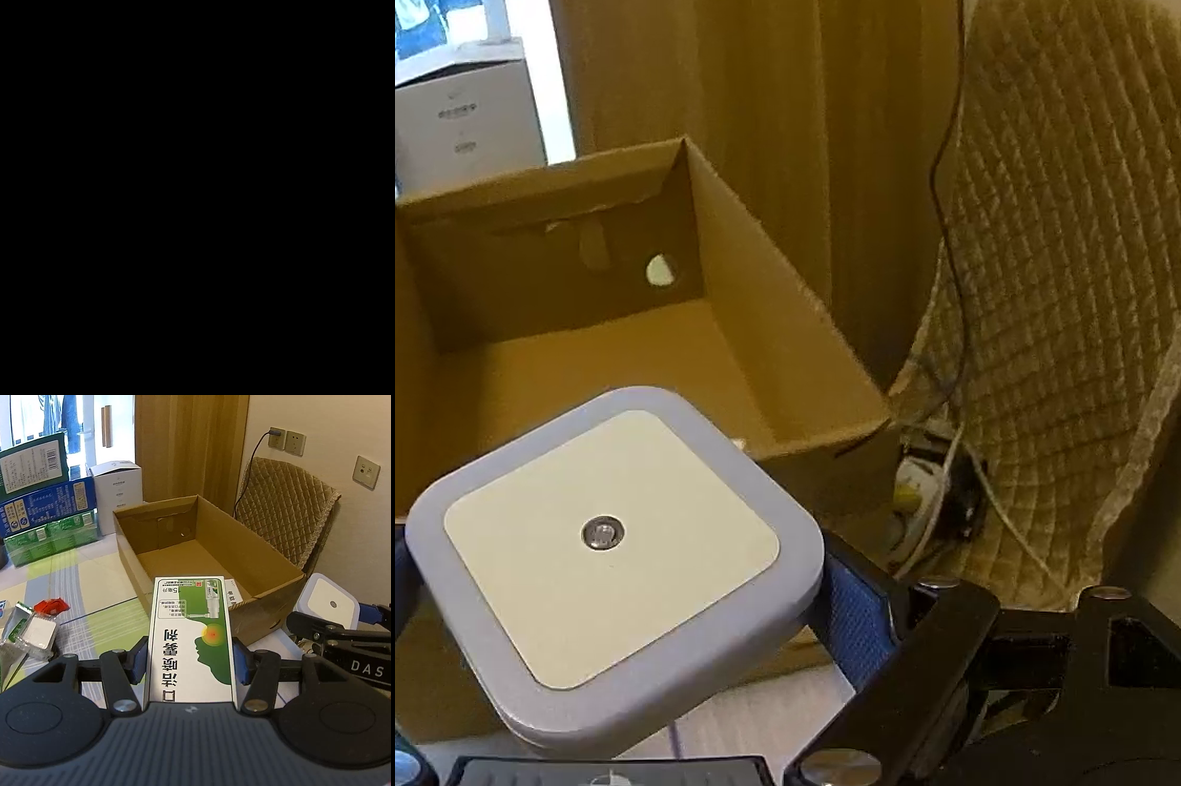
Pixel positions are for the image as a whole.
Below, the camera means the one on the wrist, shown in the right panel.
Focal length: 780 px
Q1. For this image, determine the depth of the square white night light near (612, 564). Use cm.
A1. 12

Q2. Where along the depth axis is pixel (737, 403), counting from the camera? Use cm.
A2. 48

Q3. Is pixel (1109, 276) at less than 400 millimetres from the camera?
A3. nope

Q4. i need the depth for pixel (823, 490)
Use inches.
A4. 10

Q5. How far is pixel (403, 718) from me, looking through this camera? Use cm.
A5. 28

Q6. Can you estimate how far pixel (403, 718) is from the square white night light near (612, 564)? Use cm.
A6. 23

